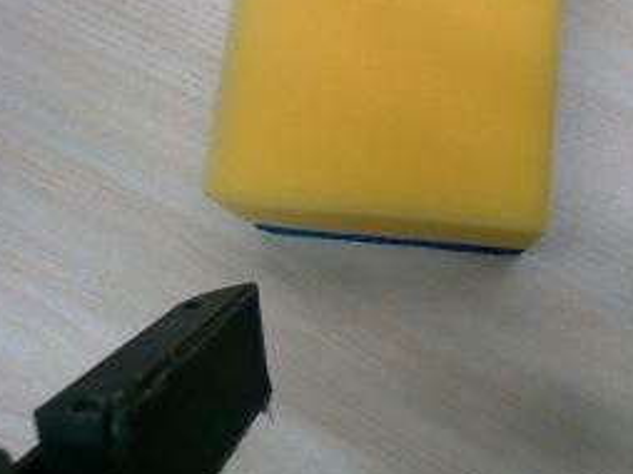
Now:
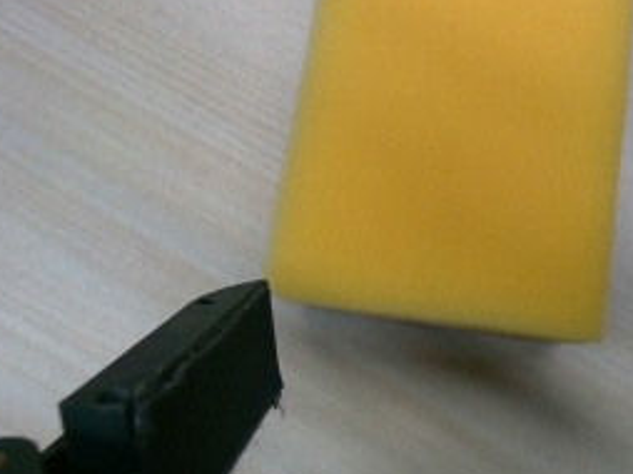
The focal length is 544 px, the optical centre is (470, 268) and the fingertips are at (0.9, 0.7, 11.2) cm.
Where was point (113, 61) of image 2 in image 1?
[63, 4]
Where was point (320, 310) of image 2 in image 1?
[272, 230]
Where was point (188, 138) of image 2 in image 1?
[141, 75]
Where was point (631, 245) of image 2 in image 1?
[589, 158]
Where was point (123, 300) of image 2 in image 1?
[84, 235]
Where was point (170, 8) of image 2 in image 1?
out of view
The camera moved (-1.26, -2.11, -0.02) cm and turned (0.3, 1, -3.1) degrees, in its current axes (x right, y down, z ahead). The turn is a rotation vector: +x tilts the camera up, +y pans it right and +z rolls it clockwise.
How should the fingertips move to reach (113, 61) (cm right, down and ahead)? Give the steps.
Match in image 1: (63, 4)
Lens distortion: small
Corrected for the turn = (63, 4) rotated by (-0.3, -1, 3.1) degrees = (64, -18)
Disparity in y = -18 - 61 = -79 px
Pixels from centre = -18 - 268 = -286 px
Depth = (focal length × move down - pixels from centre × move ahead) / disparity = (544 × (-2.11) - (-286) × (-0.02)) / (-79) = (-1147.84 - 5.72) / (-79) = -1153.56 / (-79) = 14.6 cm
Right of the camera ≈ -9.7 cm
Down from the camera ≈ -5.7 cm
From the fingertips = (right, down, depth) - fingertips = (-9.7, -5.7, 14.6) - (0.9, 0.7, 11.2) = (-10.6, -6.4, 3.4) cm
Is that point where the fingertips would close? no
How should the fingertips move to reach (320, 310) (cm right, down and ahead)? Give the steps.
Match in image 1: (272, 230)
Lens distortion: small
Corrected for the turn = (272, 230) rotated by (-0.3, -1, 3.1) degrees = (264, 222)
Disparity in y = 222 - 310 = -88 px
Pixels from centre = 222 - 268 = -46 px
Depth = (focal length × move down - pixels from centre × move ahead) / disparity = (544 × (-2.11) - (-46) × (-0.02)) / (-88) = (-1147.84 - 0.92) / (-88) = -1148.76 / (-88) = 13.1 cm
Right of the camera = (x - centre x) × depth / focal length = (320 - 470) × 13.1 / 544 = -3.6 cm
Down from the camera = (y - centre y) × depth / focal length = (310 - 268) × 13.1 / 544 = 1.0 cm
From the fingertips = (right, down, depth) - fingertips = (-3.6, 1.0, 13.1) - (0.9, 0.7, 11.2) = (-4.5, 0.3, 1.9) cm
Is that point where the fingertips would close? no
